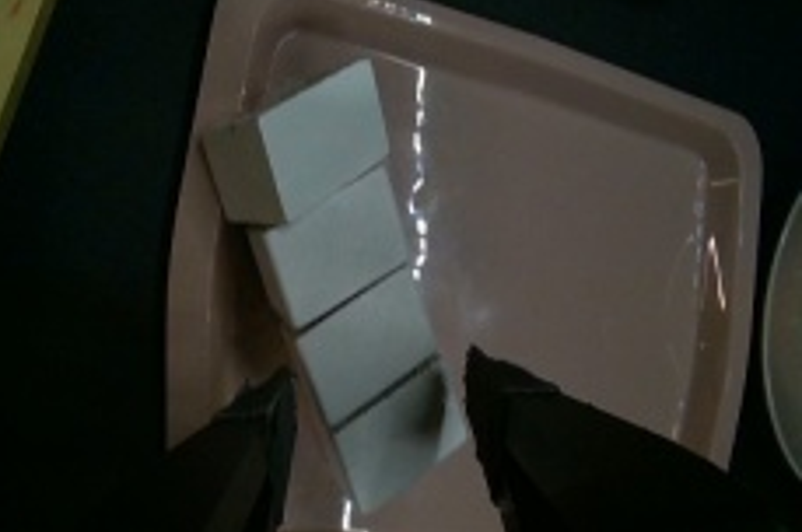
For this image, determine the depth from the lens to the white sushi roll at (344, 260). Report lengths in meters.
About 0.151 m from the camera.
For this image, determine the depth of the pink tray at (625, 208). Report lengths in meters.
About 0.221 m from the camera.
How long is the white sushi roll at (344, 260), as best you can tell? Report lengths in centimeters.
close to 3.9 cm
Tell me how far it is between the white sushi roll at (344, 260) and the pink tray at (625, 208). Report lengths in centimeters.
Estimated: 13.4 cm.
